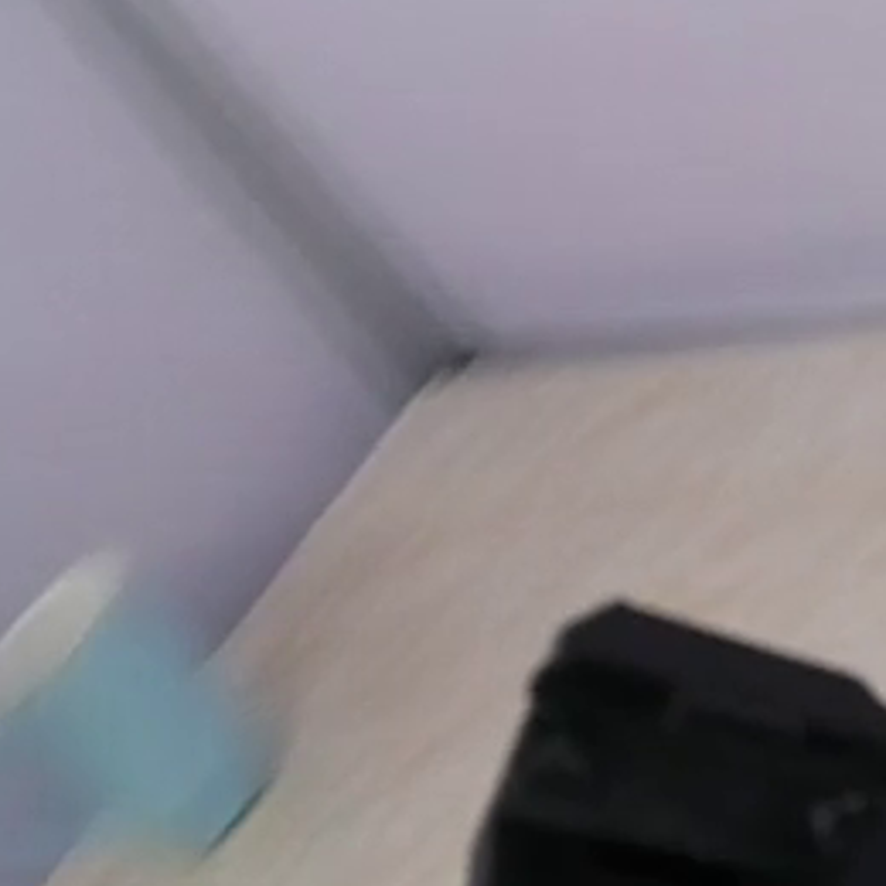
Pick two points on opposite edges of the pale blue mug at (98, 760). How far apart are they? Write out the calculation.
Physical size ≈ 11.4 cm
Edges: (1, 643), (171, 847)
Size in the image = √((171 - 1)² + (847 - 643)²) = 266 px
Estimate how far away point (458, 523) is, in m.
0.800
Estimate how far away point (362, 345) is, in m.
0.970
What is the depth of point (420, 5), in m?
0.763
